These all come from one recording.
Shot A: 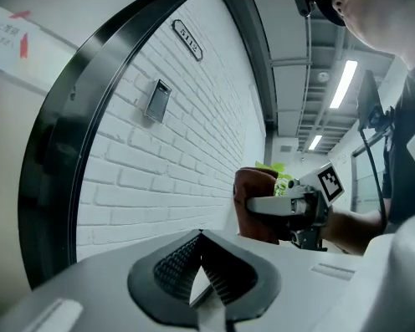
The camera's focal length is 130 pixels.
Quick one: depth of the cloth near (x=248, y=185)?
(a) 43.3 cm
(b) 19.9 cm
(b) 19.9 cm
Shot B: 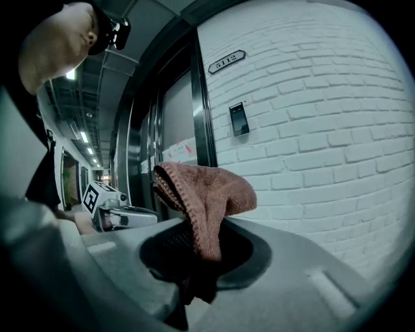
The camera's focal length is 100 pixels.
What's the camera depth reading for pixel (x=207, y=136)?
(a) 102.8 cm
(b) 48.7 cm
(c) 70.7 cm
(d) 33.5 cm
(b) 48.7 cm
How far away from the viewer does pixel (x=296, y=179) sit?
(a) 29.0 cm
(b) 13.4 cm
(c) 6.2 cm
(a) 29.0 cm
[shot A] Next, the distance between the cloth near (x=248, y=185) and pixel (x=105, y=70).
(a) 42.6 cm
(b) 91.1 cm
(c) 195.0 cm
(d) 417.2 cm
(a) 42.6 cm
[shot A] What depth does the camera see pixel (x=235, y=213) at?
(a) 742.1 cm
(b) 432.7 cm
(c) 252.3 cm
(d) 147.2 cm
(d) 147.2 cm
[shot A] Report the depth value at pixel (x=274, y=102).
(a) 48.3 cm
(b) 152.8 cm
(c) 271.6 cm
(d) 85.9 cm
(c) 271.6 cm
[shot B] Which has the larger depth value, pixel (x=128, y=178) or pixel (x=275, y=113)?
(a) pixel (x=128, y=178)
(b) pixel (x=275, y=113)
(a) pixel (x=128, y=178)
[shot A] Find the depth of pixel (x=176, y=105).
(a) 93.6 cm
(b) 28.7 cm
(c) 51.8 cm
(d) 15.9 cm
(c) 51.8 cm
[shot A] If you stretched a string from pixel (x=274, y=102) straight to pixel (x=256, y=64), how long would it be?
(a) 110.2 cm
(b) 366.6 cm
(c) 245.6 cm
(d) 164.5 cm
(a) 110.2 cm
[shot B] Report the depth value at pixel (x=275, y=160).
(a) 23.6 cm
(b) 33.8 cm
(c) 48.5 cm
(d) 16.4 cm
(b) 33.8 cm
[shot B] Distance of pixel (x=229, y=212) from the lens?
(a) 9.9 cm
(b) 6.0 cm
(a) 9.9 cm
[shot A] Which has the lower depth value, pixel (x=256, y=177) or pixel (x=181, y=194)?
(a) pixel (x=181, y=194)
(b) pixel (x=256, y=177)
(b) pixel (x=256, y=177)
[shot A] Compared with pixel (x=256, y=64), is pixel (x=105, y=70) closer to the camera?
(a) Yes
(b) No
(a) Yes
